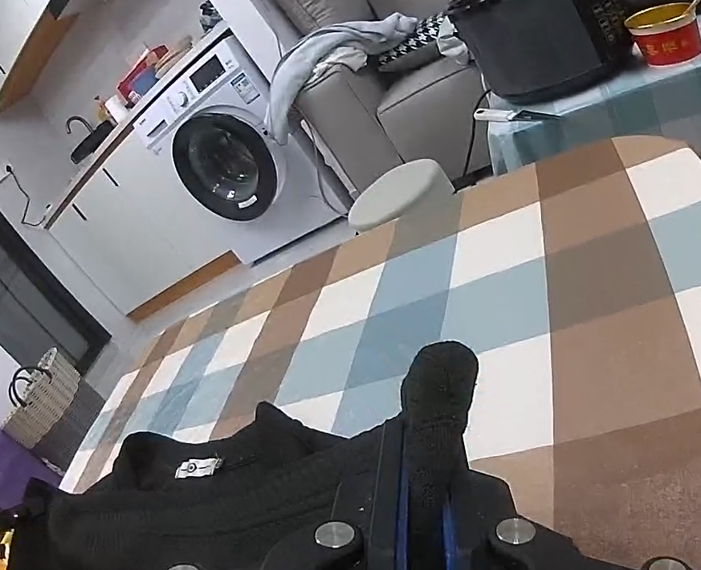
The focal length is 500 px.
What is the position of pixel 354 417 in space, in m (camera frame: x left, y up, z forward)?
(-0.002, -0.078, 0.286)

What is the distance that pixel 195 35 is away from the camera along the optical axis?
2.04m

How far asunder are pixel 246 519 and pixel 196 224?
2.25 metres

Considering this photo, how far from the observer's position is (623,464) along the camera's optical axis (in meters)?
0.16

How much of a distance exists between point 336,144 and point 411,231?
124.6 centimetres

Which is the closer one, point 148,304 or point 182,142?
point 182,142

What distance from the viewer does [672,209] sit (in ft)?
0.80

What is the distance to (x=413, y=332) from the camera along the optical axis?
0.31m

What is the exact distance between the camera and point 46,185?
258.4 cm

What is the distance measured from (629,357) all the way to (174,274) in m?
2.64

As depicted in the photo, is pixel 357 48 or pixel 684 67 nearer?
pixel 684 67

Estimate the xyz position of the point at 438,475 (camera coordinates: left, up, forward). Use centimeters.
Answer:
(-1.8, -4.0, 9.8)

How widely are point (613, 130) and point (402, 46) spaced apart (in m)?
1.03

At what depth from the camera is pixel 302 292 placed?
0.47m

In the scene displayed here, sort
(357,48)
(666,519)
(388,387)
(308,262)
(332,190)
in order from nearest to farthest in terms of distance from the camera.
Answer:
(666,519) → (388,387) → (308,262) → (357,48) → (332,190)

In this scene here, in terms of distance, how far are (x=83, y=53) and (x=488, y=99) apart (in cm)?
249.2

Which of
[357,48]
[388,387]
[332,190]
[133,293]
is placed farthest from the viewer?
[133,293]

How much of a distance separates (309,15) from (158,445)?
1894mm

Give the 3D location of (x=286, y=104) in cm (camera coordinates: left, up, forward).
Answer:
(22.0, 58.7, 153.2)

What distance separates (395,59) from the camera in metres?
1.50

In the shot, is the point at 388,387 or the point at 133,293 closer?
the point at 388,387

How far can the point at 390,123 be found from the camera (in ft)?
4.85

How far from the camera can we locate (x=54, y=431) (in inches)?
54.97
